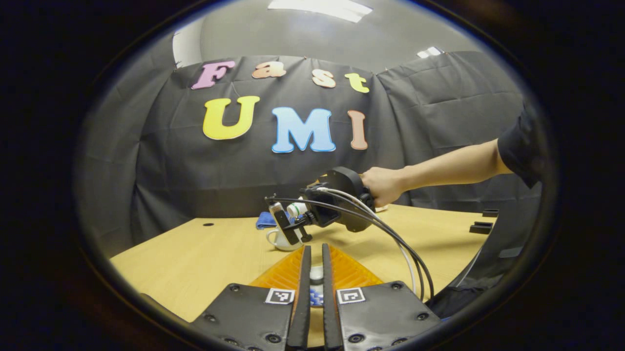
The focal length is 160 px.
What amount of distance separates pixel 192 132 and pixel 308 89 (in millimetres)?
859

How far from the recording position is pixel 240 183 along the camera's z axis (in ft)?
2.625

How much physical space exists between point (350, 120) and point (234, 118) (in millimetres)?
772

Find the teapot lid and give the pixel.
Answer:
(316, 274)

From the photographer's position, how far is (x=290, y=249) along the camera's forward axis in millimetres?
396

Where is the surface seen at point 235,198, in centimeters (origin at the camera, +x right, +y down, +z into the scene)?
(-43.8, 11.3, 79.3)

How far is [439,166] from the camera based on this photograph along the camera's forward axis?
238mm

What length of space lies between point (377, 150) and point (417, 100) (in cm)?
59.9

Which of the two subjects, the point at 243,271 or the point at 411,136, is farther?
the point at 411,136

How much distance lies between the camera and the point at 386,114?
1.054m

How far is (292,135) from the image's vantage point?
2.924ft

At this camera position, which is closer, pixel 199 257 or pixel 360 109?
pixel 199 257

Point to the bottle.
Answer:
[297,209]

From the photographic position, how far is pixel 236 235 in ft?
1.720

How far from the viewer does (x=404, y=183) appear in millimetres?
282

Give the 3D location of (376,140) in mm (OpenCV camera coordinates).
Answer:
(465, -342, 1052)

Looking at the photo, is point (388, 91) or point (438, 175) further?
point (388, 91)

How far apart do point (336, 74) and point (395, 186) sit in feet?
4.171

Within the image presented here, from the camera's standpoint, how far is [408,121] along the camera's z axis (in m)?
0.950
